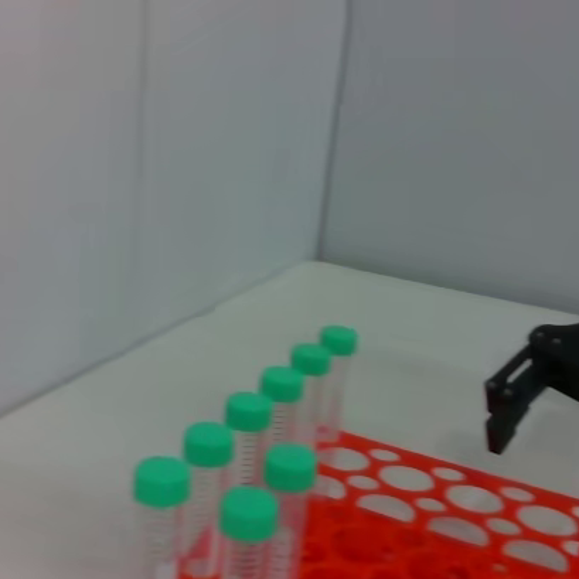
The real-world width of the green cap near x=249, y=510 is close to 0.7 in.
